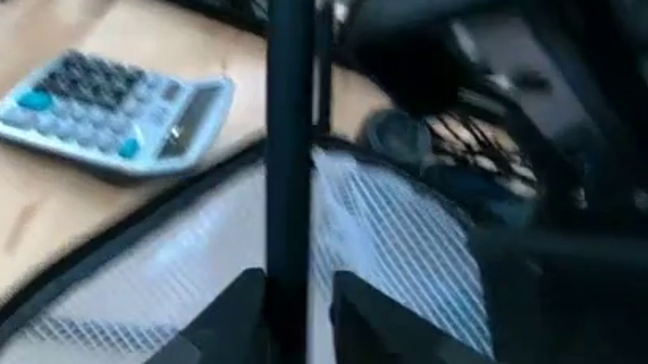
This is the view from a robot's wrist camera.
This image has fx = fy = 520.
farther from lens, the spot at pixel (135, 41) or the spot at pixel (80, 189)	spot at pixel (135, 41)
the spot at pixel (219, 48) distance from viewpoint (millimeters)	509
lens-to-spot at pixel (216, 304) distance (millimeters)	83
the spot at pixel (385, 45) depth (from camera) (millimeters)	99
distance camera to the spot at pixel (162, 49) (millimeters)	466
the spot at pixel (219, 48) / the spot at pixel (385, 45) distance (millimeters)	440
the spot at pixel (236, 98) depth from viewpoint (millimeters)	457
